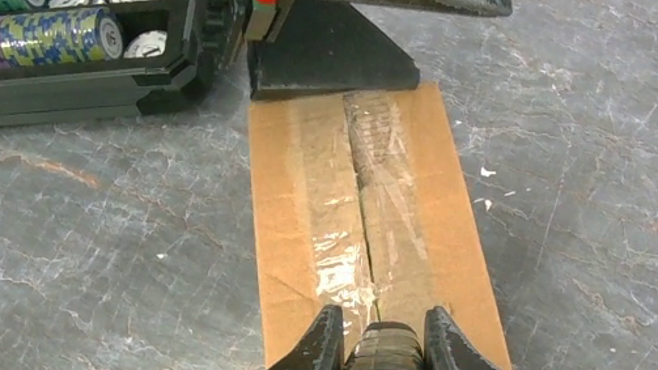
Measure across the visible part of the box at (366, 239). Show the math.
True size ≈ 9.5 cm
Endpoints: (257, 252), (476, 227)
Apparent size = √((476 - 257)² + (252 - 227)²) = 220 px
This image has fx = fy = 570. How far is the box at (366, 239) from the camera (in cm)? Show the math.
Distance from the camera = focal length × true size / apparent size = 570 × 9.5 / 220 = 24.6 cm
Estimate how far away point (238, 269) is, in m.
0.372
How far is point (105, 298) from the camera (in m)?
0.367
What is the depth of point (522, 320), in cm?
35.0
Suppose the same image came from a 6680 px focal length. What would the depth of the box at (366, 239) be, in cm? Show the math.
Distance from the camera = focal length × true size / apparent size = 6680 × 9.5 / 220 = 288.5 cm
